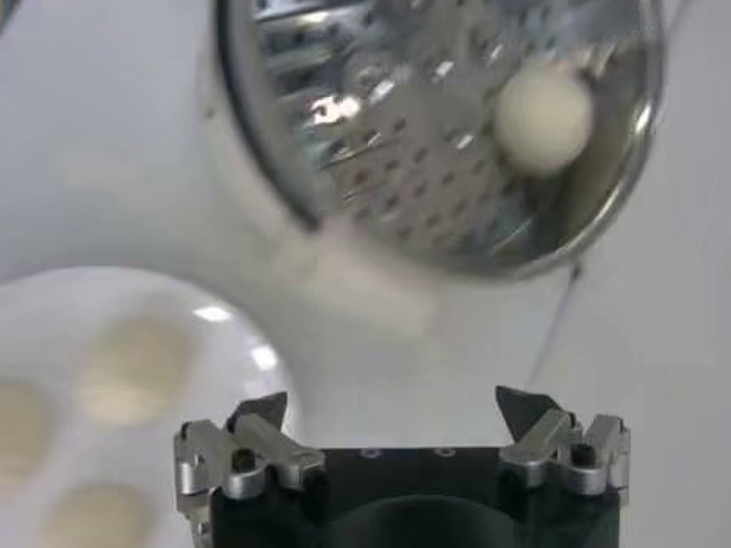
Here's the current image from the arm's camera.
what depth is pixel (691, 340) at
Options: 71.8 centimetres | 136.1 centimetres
71.8 centimetres
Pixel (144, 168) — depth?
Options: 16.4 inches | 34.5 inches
16.4 inches
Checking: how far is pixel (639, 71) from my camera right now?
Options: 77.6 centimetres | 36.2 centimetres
36.2 centimetres
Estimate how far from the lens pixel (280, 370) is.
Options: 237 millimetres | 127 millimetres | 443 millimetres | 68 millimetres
443 millimetres
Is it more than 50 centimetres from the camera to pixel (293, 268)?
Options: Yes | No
No
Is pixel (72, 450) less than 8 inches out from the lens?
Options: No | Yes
No
